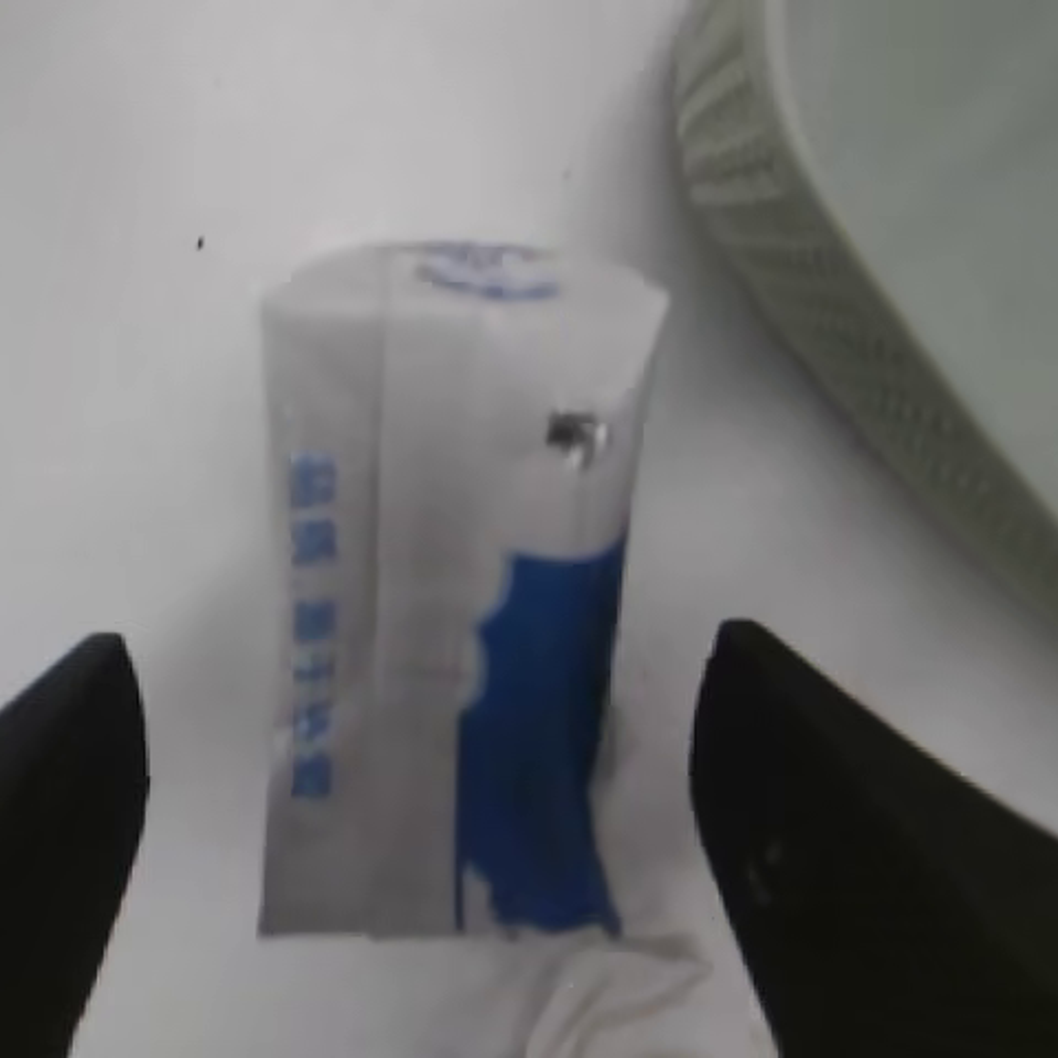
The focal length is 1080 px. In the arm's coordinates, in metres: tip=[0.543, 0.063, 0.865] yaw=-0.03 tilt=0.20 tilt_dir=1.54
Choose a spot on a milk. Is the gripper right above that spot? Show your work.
Milk: at (446, 594)
Where the gripper would land: (426, 715)
Error right in the image ≈ 0.001 m
Error up in the image ≈ 0.018 m
Image right, in the arm's axes = (cos(yaw), sin(yaw)) = (cos(-0.03), sin(-0.03)) = (1.000, -0.030)
Image up, in the arm's axes = (-sin(yaw), cos(yaw)) = (0.030, 1.000)
Move = error right × image right + error up × image up = 0.001 × (1.000, -0.030) + 0.018 × (0.030, 1.000) = (0.002, 0.018) m
New position = tip + move = (0.543, 0.063) + (0.002, 0.018) = (0.545, 0.081) m
Length of the move = √(0.002² + 0.018²) = 0.018 m
Lined up (within 0.02 m)? 0.018 < 0.02, so yes
